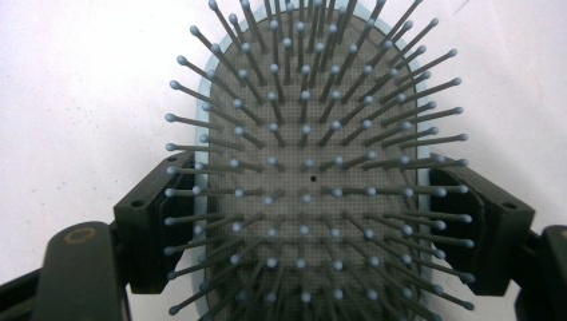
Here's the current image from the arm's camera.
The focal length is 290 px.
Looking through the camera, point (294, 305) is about 0.071 meters away.
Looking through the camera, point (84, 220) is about 0.107 meters away.
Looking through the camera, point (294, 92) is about 0.078 meters away.
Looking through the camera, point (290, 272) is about 0.073 meters away.
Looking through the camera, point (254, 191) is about 0.073 meters away.
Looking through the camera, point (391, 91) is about 0.078 meters away.
